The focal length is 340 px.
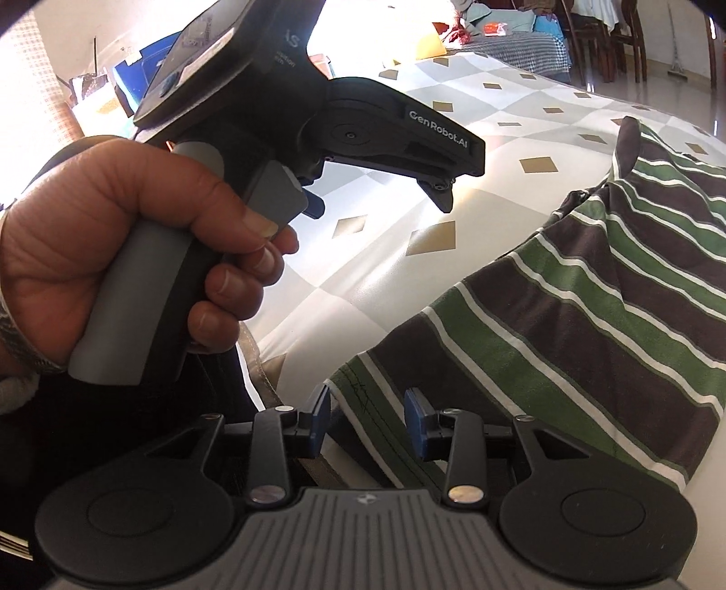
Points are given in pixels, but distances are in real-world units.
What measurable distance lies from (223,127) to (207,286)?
0.06 metres

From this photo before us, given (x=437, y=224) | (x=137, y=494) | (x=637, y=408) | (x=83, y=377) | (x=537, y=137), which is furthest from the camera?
(x=537, y=137)

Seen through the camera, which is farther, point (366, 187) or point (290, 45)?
point (366, 187)

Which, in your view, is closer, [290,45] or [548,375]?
[290,45]

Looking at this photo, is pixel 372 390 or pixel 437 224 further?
pixel 437 224

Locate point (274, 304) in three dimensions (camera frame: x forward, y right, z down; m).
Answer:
(0.369, -0.101, -0.012)

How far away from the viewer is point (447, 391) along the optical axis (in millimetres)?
175

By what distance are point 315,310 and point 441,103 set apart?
1.952 feet

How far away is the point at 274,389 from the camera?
0.800ft

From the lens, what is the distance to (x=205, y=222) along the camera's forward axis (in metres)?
0.10

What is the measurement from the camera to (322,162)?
6.26 inches

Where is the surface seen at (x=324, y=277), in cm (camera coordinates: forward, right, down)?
(36.1, -4.4, -4.2)

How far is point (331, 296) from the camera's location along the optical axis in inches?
12.05

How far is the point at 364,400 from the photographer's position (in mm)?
187

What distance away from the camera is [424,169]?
0.534ft

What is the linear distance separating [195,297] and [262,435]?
60mm

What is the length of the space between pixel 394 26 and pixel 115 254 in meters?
1.03

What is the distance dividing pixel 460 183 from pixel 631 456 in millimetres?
324

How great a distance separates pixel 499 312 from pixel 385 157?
0.11 metres

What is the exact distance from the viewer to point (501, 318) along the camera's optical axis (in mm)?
192

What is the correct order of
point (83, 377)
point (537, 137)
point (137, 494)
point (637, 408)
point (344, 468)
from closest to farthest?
1. point (137, 494)
2. point (83, 377)
3. point (637, 408)
4. point (344, 468)
5. point (537, 137)

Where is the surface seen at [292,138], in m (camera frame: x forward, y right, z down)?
(0.125, -0.031, -0.074)

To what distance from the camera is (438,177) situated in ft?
0.55
